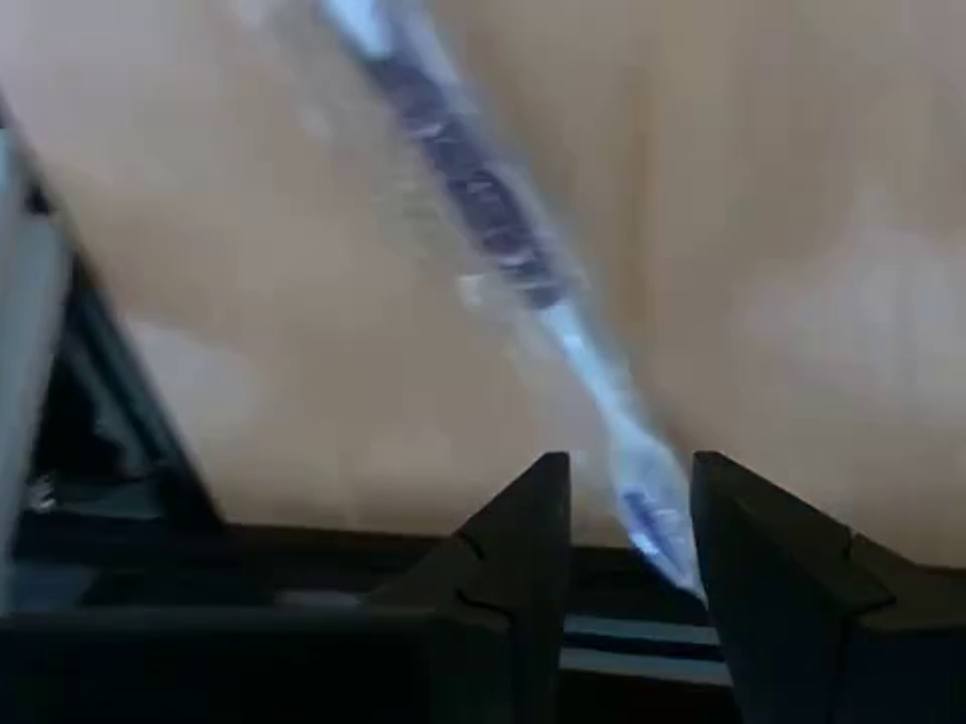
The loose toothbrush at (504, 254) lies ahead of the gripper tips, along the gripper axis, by three centimetres.
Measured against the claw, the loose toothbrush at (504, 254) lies left.
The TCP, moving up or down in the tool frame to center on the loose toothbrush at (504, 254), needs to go three centimetres up.
